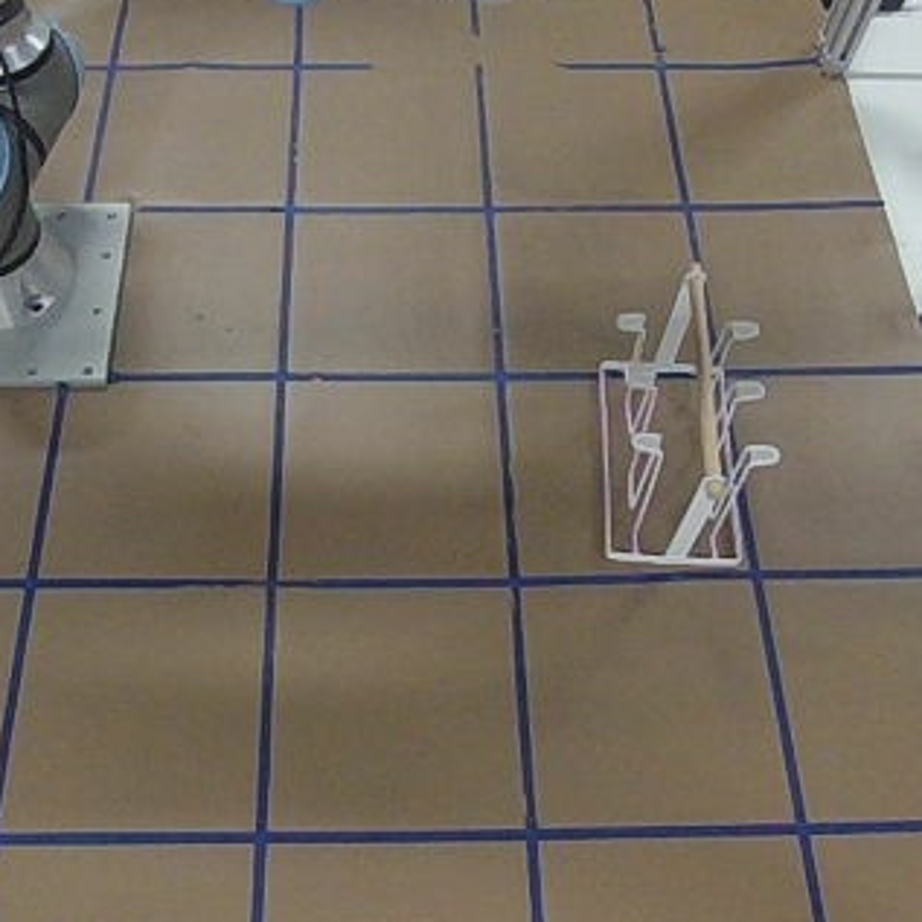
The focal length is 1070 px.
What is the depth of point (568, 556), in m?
1.07
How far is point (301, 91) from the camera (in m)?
1.40
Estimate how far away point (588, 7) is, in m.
1.47
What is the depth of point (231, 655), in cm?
102.6
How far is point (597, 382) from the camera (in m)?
1.17
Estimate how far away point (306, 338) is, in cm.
120.3
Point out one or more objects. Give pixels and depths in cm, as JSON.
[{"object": "white wire cup rack", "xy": [673, 469], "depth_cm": 111.8}]
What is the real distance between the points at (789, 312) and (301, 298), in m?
0.56
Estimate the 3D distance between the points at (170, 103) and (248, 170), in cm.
15.5
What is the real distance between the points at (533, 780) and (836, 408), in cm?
52.1
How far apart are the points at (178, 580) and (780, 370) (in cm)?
68.4
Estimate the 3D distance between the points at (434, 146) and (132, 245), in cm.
39.5
